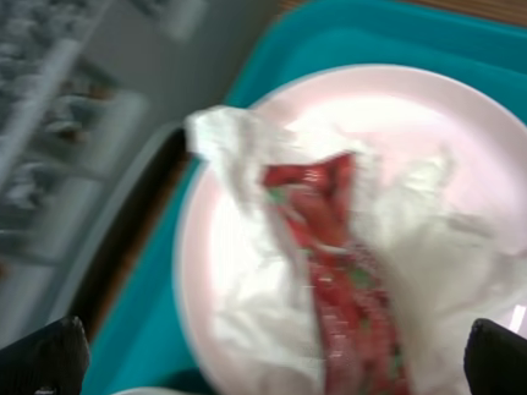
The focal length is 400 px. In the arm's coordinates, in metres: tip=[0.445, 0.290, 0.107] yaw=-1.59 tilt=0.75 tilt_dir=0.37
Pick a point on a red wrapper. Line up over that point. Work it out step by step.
Red wrapper: pixel (366, 383)
Spot straight below the gripper: (327, 324)
Gap right in the image ≈ 0.013 m
Gap up in the image ≈ -0.021 m
Image right, in the arm's axes = (cos(yaw), sin(yaw)) = (cos(-1.59), sin(-1.59)) = (-0.019, -1.000)
Image up, in the arm's axes = (-sin(yaw), cos(yaw)) = (1.000, -0.019)
Move = gap right × image right + gap up × image up = 0.013 × (-0.019, -1.000) + (-0.021) × (1.000, -0.019) = (-0.021, -0.013) m
Goal = tip + move = (0.445, 0.290) + (-0.021, -0.013) = (0.424, 0.277) m
Length of the move = √((-0.021)² + (-0.013)²) = 0.025 m
Lined up before moving (within 0.02 m)? 0.025 ≥ 0.02, so no
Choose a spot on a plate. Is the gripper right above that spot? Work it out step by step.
Plate: pixel (404, 108)
Spot straight below the gripper: (327, 324)
Gap right in the image ≈ 0.034 m
Gap up in the image ≈ 0.100 m
Image right, in the arm's axes = (cos(yaw), sin(yaw)) = (cos(-1.59), sin(-1.59)) = (-0.019, -1.000)
Image up, in the arm's axes = (-sin(yaw), cos(yaw)) = (1.000, -0.019)
Move = gap right × image right + gap up × image up = 0.034 × (-0.019, -1.000) + 0.100 × (1.000, -0.019) = (0.099, -0.036) m
Goal = tip + move = (0.445, 0.290) + (0.099, -0.036) = (0.544, 0.254) m
Length of the move = √(0.099² + (-0.036)²) = 0.105 m
Lined up (within 0.02 m)? 0.105 ≥ 0.02, so no
